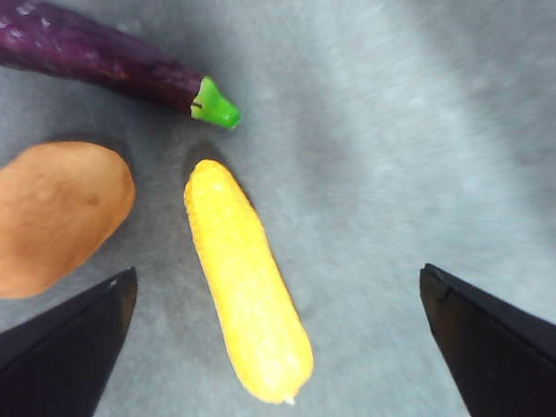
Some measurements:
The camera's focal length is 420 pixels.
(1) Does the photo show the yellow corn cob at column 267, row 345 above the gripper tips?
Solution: No
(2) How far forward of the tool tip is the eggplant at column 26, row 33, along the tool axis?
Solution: About 12.5 centimeters
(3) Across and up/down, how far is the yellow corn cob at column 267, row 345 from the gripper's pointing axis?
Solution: Left by 0.6 centimeters, down by 7.3 centimeters
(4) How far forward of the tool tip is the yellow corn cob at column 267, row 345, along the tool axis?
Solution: About 5.7 centimeters
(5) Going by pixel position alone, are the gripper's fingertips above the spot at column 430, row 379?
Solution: Yes
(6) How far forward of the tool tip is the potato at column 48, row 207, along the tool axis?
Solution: About 6.4 centimeters
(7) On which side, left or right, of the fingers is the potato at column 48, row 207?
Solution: Left
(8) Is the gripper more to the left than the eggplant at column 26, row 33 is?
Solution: No
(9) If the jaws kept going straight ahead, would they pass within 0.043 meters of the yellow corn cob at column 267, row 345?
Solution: No
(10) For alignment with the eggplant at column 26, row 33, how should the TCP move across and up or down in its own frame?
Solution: Left by 13.4 centimeters, up by 7.3 centimeters
